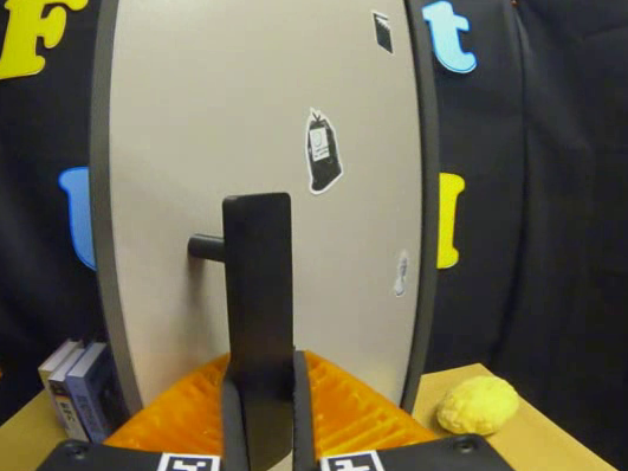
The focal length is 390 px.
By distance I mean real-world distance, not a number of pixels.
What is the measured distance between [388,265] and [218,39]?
9.52 inches

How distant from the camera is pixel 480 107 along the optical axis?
0.881m

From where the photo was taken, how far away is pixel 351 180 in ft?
0.843

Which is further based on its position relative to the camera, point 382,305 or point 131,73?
point 382,305

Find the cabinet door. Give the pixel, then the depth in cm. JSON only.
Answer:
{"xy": [241, 102], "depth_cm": 16.8}

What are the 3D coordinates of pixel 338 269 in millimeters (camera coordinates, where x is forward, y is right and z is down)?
(254, 17, 26)

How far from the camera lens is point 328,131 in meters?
0.230

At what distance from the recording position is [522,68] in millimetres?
891

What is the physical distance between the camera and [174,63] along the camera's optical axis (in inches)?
5.29

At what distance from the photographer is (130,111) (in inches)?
4.81

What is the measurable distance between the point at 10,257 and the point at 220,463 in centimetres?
91.1

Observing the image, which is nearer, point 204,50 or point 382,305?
point 204,50

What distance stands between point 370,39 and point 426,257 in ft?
0.800

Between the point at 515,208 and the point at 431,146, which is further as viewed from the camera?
the point at 515,208

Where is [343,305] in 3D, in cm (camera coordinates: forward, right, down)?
(26.4, 2.1, 5.7)

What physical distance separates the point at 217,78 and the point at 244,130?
0.103ft

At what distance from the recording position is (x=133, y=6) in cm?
11.2

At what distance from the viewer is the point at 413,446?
0.079m
